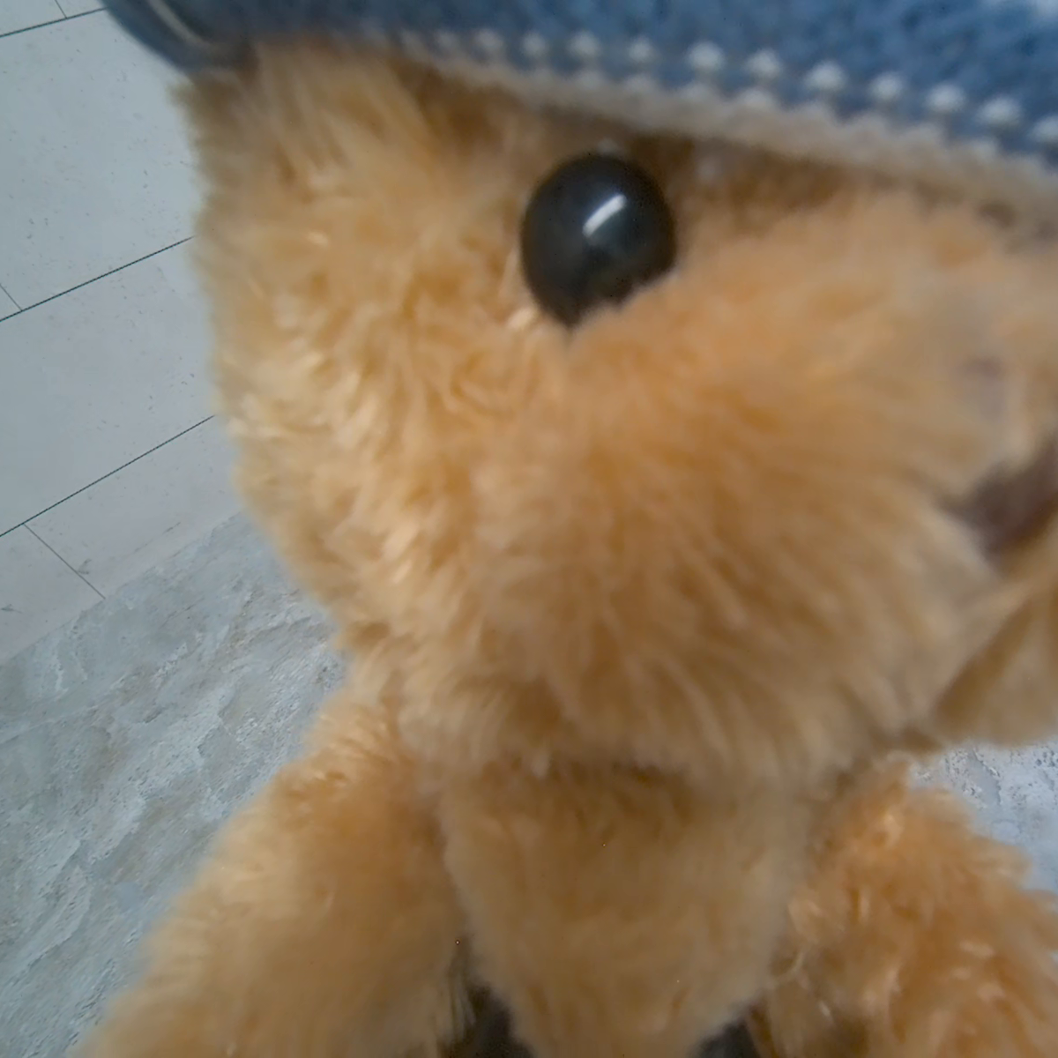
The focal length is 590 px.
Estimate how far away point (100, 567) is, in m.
0.533
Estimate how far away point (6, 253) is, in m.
0.432
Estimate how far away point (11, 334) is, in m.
0.447
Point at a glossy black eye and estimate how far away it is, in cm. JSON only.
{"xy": [599, 240], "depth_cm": 5.0}
